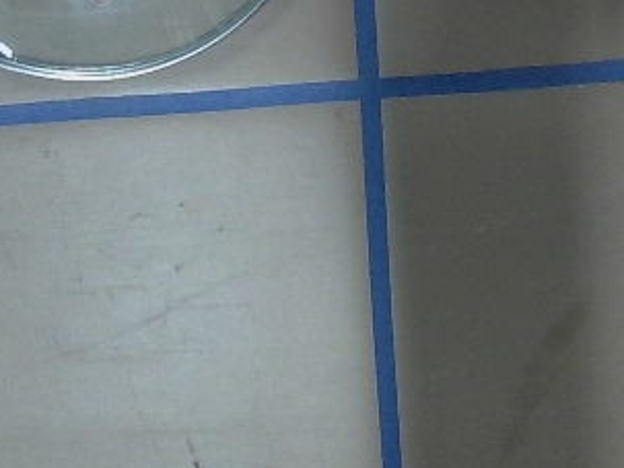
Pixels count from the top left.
<question>Range to the spot at (x=204, y=351)?
[A] 28.9 cm
[B] 82.5 cm
[C] 48.8 cm</question>
<answer>[C] 48.8 cm</answer>
<question>Tell me how far it is between the spot at (x=204, y=351) and the spot at (x=303, y=271).
[A] 13.3 cm
[B] 6.6 cm
[C] 26.7 cm</question>
<answer>[B] 6.6 cm</answer>
<question>What distance separates the spot at (x=301, y=69) from the camera?
[A] 44.8 cm
[B] 66.0 cm
[C] 143.1 cm
[D] 97.2 cm</question>
<answer>[A] 44.8 cm</answer>
<question>How far back from the lens is the spot at (x=266, y=246)?
[A] 47.2 cm
[B] 100.1 cm</question>
<answer>[A] 47.2 cm</answer>
<question>Estimate the true distance between the spot at (x=400, y=77) and the spot at (x=301, y=69).
[A] 4.7 cm
[B] 3.0 cm
[C] 7.4 cm
[D] 11.6 cm</question>
<answer>[A] 4.7 cm</answer>
<question>what depth is the spot at (x=303, y=271) at
[A] 89.2 cm
[B] 47.6 cm</question>
<answer>[B] 47.6 cm</answer>
<question>Find the distance between the spot at (x=400, y=77) and the camera.
[A] 151.6 cm
[B] 44.8 cm
[C] 82.4 cm
[D] 279.0 cm</question>
<answer>[B] 44.8 cm</answer>
<question>What's the camera's distance to the spot at (x=379, y=9)?
[A] 30.0 cm
[B] 43.9 cm</question>
<answer>[B] 43.9 cm</answer>
